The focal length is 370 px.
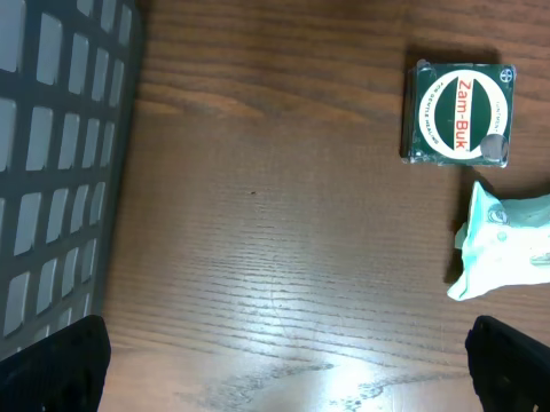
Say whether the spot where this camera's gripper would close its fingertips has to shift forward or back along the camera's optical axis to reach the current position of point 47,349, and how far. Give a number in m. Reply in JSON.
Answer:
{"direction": "back", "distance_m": 0.017}

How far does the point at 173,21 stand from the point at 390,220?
20.9 cm

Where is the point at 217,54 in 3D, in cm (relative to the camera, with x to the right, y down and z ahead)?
(-4.1, -10.7, 26.4)

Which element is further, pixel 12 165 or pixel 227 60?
pixel 227 60

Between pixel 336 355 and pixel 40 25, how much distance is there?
0.265 meters

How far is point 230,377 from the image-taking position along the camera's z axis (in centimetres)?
28.6

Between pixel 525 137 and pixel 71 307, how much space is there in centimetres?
31.9

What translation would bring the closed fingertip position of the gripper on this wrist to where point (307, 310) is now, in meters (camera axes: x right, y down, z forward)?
(0.023, 0.044, 0.181)

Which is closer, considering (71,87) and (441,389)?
(71,87)

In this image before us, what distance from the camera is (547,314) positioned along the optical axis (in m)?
0.260

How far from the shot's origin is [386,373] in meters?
0.275

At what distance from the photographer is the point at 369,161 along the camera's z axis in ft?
0.858

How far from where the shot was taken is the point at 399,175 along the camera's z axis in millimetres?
261

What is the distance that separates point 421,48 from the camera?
25.1cm

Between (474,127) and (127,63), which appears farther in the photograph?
(127,63)

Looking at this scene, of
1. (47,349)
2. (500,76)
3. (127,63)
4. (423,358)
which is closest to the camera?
(47,349)

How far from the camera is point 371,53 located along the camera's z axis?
0.254 meters

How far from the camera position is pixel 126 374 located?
0.964ft

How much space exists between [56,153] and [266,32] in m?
0.158

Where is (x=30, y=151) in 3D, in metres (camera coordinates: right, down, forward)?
(-0.107, -0.024, 0.164)

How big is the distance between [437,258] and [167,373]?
222mm

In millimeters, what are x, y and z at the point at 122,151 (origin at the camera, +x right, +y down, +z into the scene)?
(-111, -39, 272)

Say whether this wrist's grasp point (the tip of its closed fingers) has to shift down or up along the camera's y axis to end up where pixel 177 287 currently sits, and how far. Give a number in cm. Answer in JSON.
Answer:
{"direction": "down", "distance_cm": 2.8}

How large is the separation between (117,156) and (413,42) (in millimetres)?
221

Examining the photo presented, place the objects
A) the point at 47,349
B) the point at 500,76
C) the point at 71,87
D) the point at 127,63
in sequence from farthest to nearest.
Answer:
the point at 127,63 → the point at 500,76 → the point at 71,87 → the point at 47,349

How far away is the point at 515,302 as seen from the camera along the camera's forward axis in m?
0.262

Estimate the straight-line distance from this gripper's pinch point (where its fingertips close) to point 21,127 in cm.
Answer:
13.9
